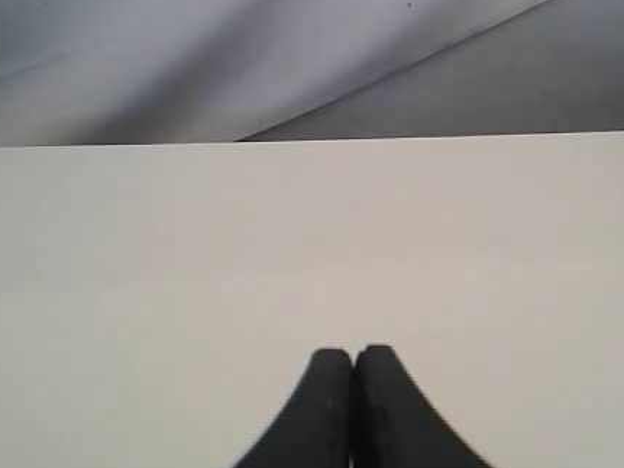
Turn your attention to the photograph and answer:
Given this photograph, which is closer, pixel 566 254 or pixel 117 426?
pixel 117 426

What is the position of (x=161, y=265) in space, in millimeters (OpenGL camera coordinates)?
(-105, -22, -507)

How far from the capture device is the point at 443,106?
97.1 centimetres

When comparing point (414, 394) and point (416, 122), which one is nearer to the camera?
point (414, 394)

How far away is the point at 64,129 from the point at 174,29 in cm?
19.8

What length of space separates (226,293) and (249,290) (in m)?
0.015

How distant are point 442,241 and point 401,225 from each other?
0.123ft

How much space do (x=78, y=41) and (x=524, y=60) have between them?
1.868 feet

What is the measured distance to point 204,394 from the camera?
15.55 inches

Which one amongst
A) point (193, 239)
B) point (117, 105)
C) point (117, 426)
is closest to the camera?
point (117, 426)

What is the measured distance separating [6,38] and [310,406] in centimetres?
90.4

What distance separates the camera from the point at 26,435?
37.4cm

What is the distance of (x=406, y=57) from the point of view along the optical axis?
927 mm

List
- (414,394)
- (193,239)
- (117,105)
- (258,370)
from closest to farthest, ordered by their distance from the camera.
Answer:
(414,394) → (258,370) → (193,239) → (117,105)

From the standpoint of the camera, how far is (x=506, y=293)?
0.466 metres

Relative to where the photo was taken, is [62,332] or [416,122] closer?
[62,332]

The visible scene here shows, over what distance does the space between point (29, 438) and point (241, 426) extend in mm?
106

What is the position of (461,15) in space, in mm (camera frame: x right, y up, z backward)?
(190, 279, -905)

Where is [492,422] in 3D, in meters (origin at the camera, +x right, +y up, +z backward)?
(0.095, -0.099, -0.370)

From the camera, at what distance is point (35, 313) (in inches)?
18.20

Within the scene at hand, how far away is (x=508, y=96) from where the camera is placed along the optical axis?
3.181ft

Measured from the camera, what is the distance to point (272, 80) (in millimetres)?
931

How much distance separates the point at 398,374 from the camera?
103mm
